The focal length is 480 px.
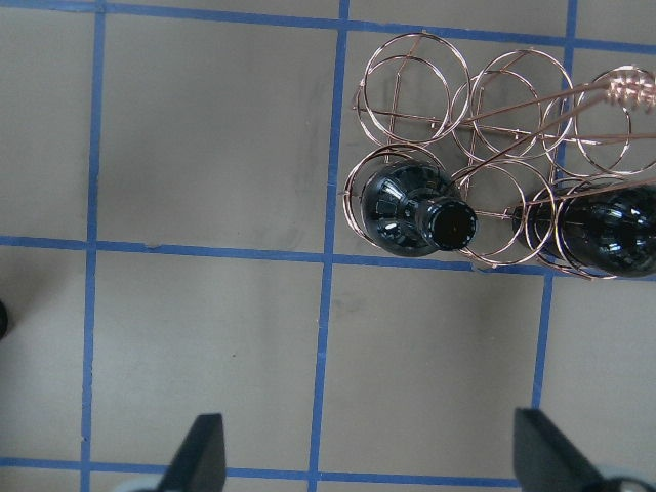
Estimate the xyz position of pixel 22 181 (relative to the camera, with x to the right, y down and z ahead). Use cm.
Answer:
(-31.0, -6.6, 47.7)

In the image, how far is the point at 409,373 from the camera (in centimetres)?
50.8

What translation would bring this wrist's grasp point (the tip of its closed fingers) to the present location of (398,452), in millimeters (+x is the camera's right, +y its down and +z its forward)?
(62, 164, 356)

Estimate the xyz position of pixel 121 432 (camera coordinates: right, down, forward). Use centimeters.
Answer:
(-22.1, 19.5, 50.3)

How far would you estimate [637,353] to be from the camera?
1.691 feet

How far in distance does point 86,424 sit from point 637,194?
0.549 m

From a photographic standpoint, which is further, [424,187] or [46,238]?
[46,238]

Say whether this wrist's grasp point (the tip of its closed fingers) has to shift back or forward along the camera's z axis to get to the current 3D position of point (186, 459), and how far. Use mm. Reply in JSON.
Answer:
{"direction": "back", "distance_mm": 43}

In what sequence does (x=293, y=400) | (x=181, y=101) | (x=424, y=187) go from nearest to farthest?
(x=424, y=187)
(x=181, y=101)
(x=293, y=400)

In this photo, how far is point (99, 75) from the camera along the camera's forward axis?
0.469 m

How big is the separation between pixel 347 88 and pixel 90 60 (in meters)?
0.255

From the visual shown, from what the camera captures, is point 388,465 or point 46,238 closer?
point 46,238

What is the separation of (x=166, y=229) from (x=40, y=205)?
0.128m

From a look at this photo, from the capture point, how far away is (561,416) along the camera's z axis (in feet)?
1.702

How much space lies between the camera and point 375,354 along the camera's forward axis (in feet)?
1.658

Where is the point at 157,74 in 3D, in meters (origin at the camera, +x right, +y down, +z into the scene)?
(-0.171, -0.172, 0.471)

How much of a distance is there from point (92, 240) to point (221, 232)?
0.132 meters

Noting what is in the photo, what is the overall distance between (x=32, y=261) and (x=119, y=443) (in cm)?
21.1

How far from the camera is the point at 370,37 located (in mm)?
474

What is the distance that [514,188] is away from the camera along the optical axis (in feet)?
1.614

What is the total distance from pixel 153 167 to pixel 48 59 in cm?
14.4

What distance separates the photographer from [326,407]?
1.669 feet

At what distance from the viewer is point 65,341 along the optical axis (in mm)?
493

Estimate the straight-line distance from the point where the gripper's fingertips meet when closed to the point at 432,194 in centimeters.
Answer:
18.8

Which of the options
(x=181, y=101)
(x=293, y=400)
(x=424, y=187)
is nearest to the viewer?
(x=424, y=187)

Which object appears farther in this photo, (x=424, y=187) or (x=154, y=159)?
(x=154, y=159)

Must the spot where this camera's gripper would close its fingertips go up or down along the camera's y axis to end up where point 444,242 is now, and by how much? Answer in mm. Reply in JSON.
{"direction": "up", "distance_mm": 61}
